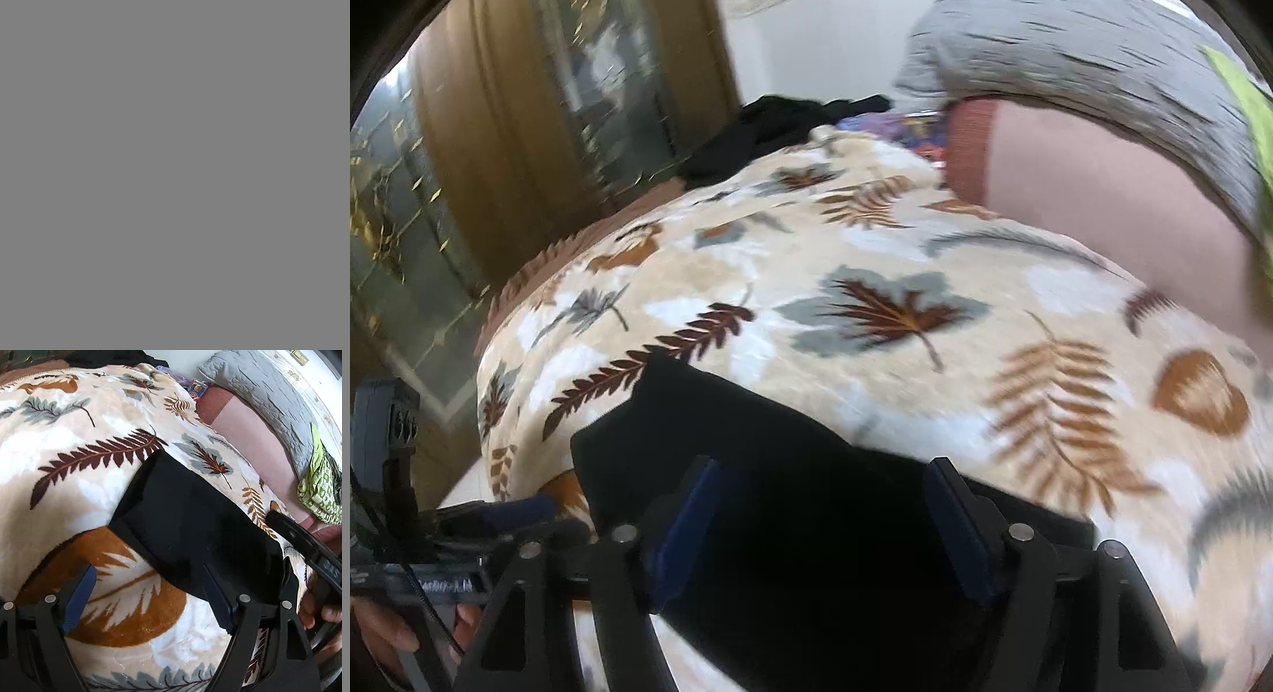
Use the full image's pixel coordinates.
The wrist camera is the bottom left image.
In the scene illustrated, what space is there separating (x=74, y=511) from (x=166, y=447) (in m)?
0.18

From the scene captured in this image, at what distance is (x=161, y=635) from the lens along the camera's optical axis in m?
0.12

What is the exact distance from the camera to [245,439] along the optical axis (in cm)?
50.6

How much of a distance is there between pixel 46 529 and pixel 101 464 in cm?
9.4

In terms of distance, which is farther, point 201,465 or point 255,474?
point 255,474

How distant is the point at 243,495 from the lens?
0.34 m

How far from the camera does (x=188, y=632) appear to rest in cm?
13.3

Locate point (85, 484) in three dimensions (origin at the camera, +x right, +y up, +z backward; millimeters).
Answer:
(-81, 36, -138)

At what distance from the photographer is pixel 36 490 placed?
0.10 metres

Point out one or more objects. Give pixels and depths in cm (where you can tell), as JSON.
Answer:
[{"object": "grey pillow", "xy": [261, 397]}, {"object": "cream blanket", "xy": [50, 461], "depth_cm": 11.3}, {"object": "black pants", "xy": [182, 518]}, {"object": "pink sheet", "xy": [255, 437], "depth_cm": 49.0}, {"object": "green patterned cloth", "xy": [322, 487]}]

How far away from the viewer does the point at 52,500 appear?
0.364ft

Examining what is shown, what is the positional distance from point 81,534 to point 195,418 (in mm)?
493

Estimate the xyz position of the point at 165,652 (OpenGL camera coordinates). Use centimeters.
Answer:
(0.1, -12.1, -11.4)

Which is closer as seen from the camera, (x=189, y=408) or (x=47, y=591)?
(x=47, y=591)

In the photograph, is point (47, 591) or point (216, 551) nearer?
point (47, 591)

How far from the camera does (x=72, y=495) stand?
125 mm

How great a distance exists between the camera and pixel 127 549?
5.37 inches

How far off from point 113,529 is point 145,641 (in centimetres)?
10.4
